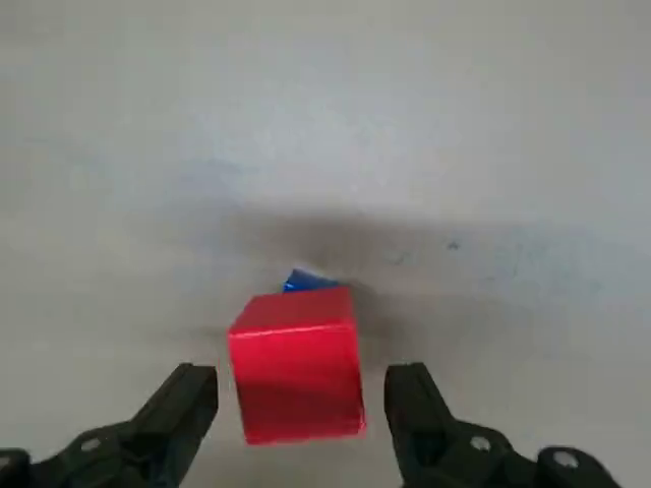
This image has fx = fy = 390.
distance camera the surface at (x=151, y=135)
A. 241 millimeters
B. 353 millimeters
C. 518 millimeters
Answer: A
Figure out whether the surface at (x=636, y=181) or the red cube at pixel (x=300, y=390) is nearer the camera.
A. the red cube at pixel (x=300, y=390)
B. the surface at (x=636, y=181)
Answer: A
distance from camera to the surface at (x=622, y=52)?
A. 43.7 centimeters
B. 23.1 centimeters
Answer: B
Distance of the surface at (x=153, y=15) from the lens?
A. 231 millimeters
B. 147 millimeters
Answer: A
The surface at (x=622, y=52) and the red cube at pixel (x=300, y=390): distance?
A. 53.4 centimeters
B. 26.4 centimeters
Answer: B
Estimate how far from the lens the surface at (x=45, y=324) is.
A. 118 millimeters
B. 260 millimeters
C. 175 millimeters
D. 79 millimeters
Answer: B
